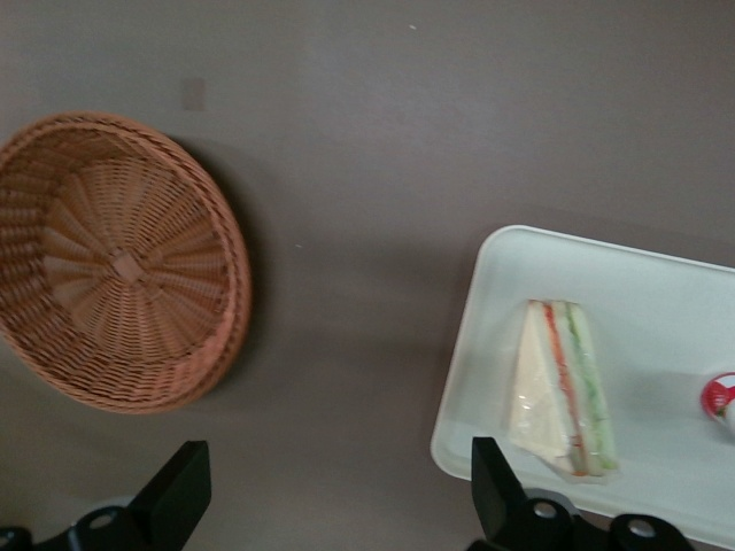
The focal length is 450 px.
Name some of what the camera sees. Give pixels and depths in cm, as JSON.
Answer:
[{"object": "brown table", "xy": [369, 172], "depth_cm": 41.7}, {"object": "sandwich", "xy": [564, 392], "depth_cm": 35.5}, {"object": "tray", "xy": [643, 287], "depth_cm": 39.7}]

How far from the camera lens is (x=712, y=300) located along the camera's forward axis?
1.281 ft

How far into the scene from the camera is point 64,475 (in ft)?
1.843

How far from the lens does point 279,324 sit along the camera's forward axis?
465 millimetres

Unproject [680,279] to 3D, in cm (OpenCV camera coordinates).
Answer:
(27.3, -0.2, 39.1)

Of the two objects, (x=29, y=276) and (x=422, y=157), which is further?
(x=29, y=276)

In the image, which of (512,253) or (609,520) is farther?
(609,520)

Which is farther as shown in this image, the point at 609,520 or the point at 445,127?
the point at 609,520

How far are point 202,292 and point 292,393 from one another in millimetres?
143

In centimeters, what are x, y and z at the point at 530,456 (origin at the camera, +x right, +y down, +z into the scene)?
(16.1, 17.6, 44.9)

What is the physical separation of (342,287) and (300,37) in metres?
0.234

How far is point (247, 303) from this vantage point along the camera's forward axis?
404mm

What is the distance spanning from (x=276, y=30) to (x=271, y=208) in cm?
16.1

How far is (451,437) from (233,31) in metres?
0.448

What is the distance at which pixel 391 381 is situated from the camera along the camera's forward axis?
1.507 ft

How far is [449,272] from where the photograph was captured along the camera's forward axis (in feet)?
1.395

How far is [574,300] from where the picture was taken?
410 mm

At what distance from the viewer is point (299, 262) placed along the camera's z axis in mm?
446
